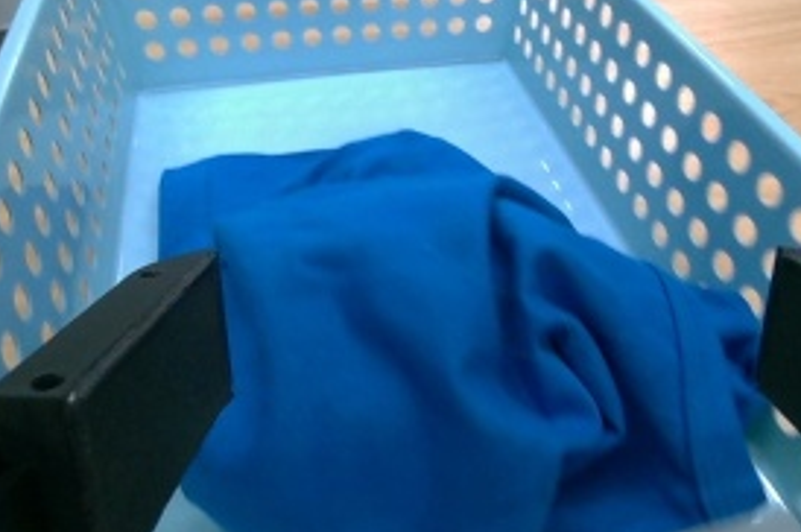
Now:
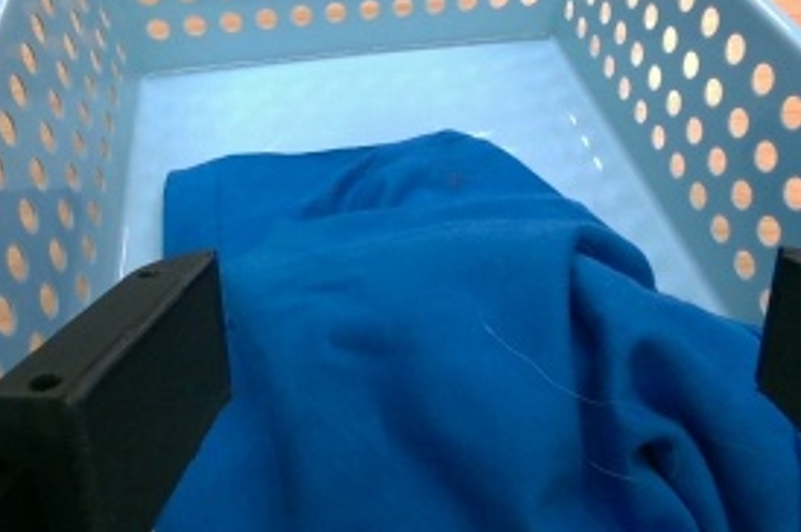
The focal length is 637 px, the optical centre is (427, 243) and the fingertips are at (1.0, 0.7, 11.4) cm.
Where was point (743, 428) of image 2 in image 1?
[628, 322]
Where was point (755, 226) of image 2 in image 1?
[666, 199]
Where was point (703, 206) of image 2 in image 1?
[626, 188]
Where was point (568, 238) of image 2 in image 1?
[491, 187]
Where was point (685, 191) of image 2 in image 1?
[613, 178]
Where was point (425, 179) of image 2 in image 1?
[386, 167]
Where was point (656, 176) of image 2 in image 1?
[590, 169]
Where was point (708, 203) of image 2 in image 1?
[630, 185]
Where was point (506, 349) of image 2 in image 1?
[442, 266]
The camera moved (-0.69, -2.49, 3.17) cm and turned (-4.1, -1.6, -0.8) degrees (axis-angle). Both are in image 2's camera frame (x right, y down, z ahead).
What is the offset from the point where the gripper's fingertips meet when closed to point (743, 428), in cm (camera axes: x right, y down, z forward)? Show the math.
In image 1: (628, 322)
Lens distortion: small
Without the rotation = (628, 322) rotated by (4.1, 1.6, 0.8) degrees = (646, 279)
Parallax in y = 279 - 428 = -149 px
Pixels from centre = 279 - 243 = 36 px
Depth = (focal length * move down - pixels from centre * move ahead) / parallax = (637 * (-2.49) - 36 * 3.17) / (-149) = (-1586.13 - 114.12) / (-149) = -1700.25 / (-149) = 11.4 cm
Right of the camera = (x - centre x) * depth / focal length = (743 - 427) * 11.4 / 637 = 5.7 cm
Down from the camera = (y - centre y) * depth / focal length = (428 - 243) * 11.4 / 637 = 3.3 cm
From the fingertips = (right, down, depth) - fingertips = (5.7, 3.3, 11.4) - (1.0, 0.7, 11.4) = (4.7, 2.6, 0.0) cm
Between the fingers? no
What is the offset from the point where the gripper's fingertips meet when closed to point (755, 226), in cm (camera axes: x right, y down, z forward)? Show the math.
In image 1: (666, 199)
Lens distortion: small
Without the rotation = (666, 199) rotated by (4.1, 1.6, 0.8) degrees = (689, 156)
Parallax in y = 156 - 226 = -70 px
Pixels from centre = 156 - 243 = -87 px
Depth = (focal length * move down - pixels from centre * move ahead) / parallax = (637 * (-2.49) - (-87) * 3.17) / (-70) = (-1586.13 - (-275.79)) / (-70) = -1310.34 / (-70) = 18.7 cm
Right of the camera = (x - centre x) * depth / focal length = (755 - 427) * 18.7 / 637 = 9.6 cm
Down from the camera = (y - centre y) * depth / focal length = (226 - 243) * 18.7 / 637 = -0.5 cm
From the fingertips = (right, down, depth) - fingertips = (9.6, -0.5, 18.7) - (1.0, 0.7, 11.4) = (8.6, -1.2, 7.3) cm
Between the fingers? no
